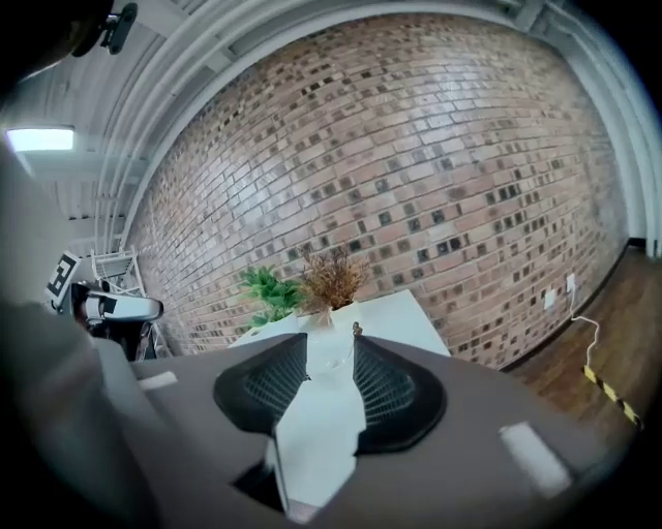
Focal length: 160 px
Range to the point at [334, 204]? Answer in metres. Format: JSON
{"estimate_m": 0.591}
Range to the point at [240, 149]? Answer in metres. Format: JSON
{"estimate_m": 0.645}
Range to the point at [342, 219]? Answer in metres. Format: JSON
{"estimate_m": 0.595}
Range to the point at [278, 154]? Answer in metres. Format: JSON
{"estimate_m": 0.605}
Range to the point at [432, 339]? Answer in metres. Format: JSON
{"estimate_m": 0.289}
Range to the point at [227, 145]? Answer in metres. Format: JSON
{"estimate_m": 0.660}
